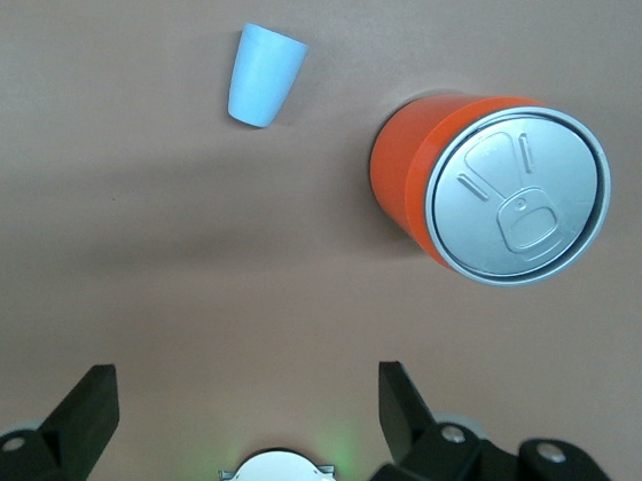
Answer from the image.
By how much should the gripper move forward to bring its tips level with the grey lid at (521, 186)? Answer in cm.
22.9
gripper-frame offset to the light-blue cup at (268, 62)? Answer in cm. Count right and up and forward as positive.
+0.4, +18.3, +35.8
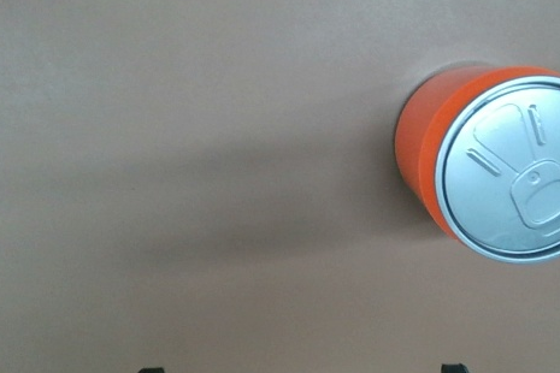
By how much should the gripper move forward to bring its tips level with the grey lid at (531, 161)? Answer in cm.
23.9
